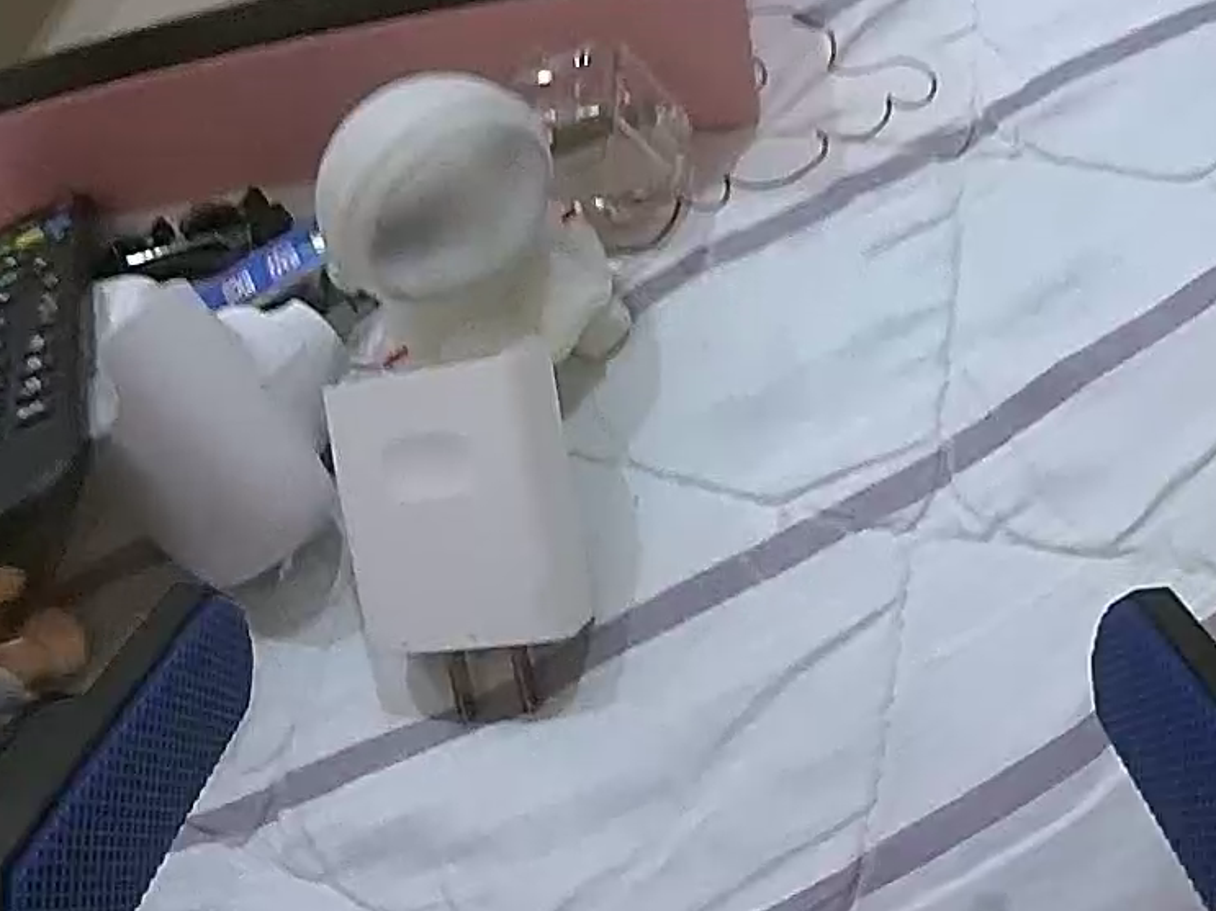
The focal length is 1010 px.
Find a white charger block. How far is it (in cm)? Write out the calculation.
Position in the image: (452, 463)
Endpoints: (435, 365), (481, 647)
Span in pixels = √((481 - 435)² + (647 - 365)²) = 286 px
True span ≈ 4.9 cm
Distance = focal length · true span / span in pixels = 1010 · 4.9 / 286 = 17.3 cm
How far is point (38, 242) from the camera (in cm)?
22.6
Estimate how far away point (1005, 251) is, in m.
0.212
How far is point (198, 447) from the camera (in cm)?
17.3
